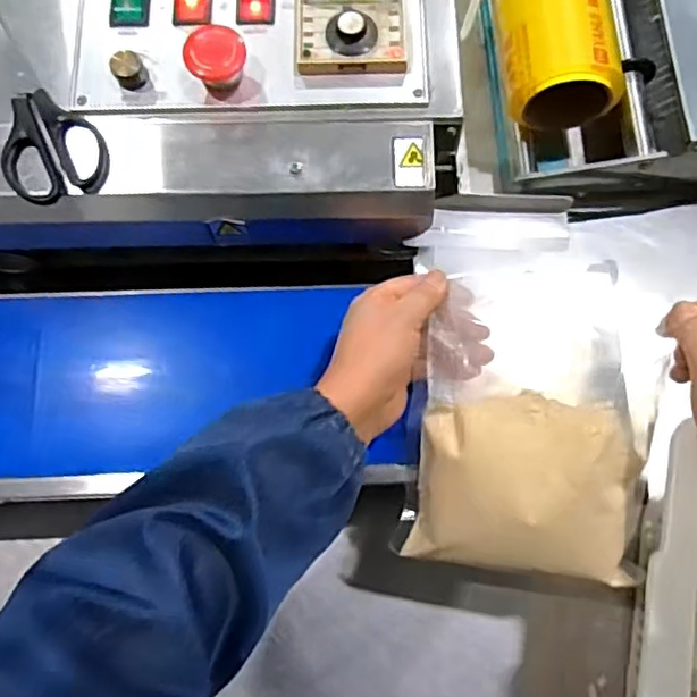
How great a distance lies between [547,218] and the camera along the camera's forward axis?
19.32 inches

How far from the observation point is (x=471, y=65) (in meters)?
0.703

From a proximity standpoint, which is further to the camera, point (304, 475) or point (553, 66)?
point (553, 66)

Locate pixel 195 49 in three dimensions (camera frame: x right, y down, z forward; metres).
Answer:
(-0.092, -0.186, 0.410)

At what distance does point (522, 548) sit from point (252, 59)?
36.3cm

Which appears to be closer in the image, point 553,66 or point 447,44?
point 447,44

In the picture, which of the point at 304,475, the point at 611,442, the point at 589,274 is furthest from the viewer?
the point at 589,274

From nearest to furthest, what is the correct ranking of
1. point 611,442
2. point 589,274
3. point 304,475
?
point 304,475 → point 611,442 → point 589,274

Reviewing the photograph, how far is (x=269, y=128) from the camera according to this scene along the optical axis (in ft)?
1.406

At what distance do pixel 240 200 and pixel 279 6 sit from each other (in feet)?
0.446

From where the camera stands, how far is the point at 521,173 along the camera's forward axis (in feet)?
2.100

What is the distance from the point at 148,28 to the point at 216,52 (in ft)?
0.228

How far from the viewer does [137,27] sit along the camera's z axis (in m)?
0.446

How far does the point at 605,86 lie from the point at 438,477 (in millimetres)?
382

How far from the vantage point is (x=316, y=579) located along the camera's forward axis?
0.615 m

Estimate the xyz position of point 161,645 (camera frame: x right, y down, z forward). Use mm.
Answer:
(-86, 139, 333)

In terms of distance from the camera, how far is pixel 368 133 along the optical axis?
42.6 cm

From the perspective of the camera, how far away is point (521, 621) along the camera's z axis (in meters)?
0.592

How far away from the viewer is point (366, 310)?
1.401 ft

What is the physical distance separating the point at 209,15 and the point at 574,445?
1.215 feet

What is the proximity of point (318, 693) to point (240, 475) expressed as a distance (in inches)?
12.49

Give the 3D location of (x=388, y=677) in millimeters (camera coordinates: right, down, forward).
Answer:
(38, 278, 590)
